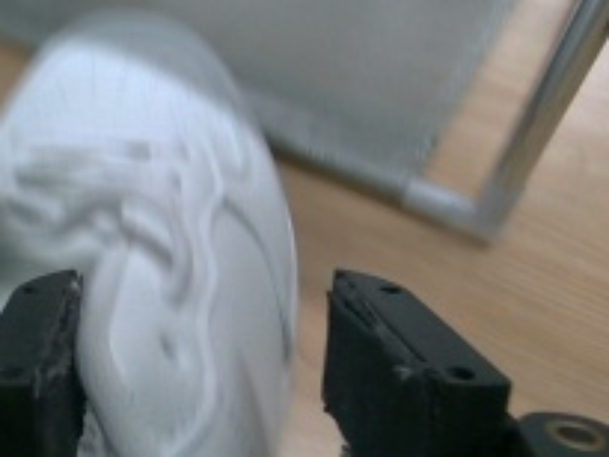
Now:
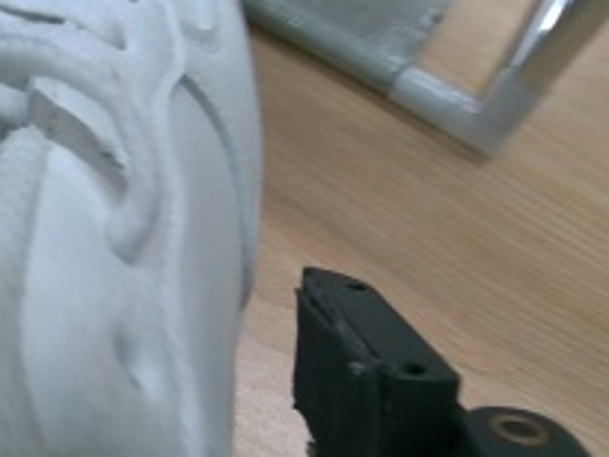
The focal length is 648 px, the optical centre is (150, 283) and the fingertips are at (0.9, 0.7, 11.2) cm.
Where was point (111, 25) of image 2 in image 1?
[171, 172]
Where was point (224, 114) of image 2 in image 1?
[257, 224]
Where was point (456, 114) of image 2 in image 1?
[457, 212]
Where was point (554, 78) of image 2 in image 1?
[526, 175]
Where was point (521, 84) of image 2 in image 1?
[500, 183]
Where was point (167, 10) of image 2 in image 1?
[210, 158]
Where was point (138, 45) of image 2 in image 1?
[189, 183]
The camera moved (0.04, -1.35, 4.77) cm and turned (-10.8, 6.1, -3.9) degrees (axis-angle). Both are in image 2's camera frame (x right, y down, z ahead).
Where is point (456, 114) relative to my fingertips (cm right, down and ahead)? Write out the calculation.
Same point in image 1: (457, 212)
Lens distortion: small
Without the rotation = (457, 212) rotated by (10.8, -6.1, 3.9) degrees = (393, 109)
Parallax in x = 393 - 456 = -63 px
Pixels from centre = 393 - 150 = 243 px
Depth = (focal length * move right - pixels from centre * move ahead) / parallax = (648 * 0.04 - 243 * 4.77) / (-63) = (25.92 - 1159.11) / (-63) = -1133.19 / (-63) = 18.0 cm
Right of the camera = (x - centre x) * depth / focal length = (456 - 150) * 18.0 / 648 = 8.5 cm
Down from the camera = (y - centre y) * depth / focal length = (114 - 283) * 18.0 / 648 = -4.7 cm
Offset = (right, down, depth) - fingertips = (8.5, -4.7, 18.0) - (0.9, 0.7, 11.2) = (7.6, -5.4, 6.8) cm
Would closing now pinch that exact spot? no
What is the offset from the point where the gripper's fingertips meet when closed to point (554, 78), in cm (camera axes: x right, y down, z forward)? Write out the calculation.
Same point in image 1: (526, 175)
Lens distortion: small
Without the rotation = (526, 175) rotated by (10.8, -6.1, 3.9) degrees = (464, 78)
Parallax in x = 464 - 554 = -90 px
Pixels from centre = 464 - 150 = 314 px
Depth = (focal length * move right - pixels from centre * move ahead) / parallax = (648 * 0.04 - 314 * 4.77) / (-90) = (25.92 - 1497.78) / (-90) = -1471.86 / (-90) = 16.4 cm
Right of the camera = (x - centre x) * depth / focal length = (554 - 150) * 16.4 / 648 = 10.2 cm
Down from the camera = (y - centre y) * depth / focal length = (78 - 283) * 16.4 / 648 = -5.2 cm
Offset = (right, down, depth) - fingertips = (10.2, -5.2, 16.4) - (0.9, 0.7, 11.2) = (9.3, -5.9, 5.2) cm
Would closing now pinch that exact spot? no
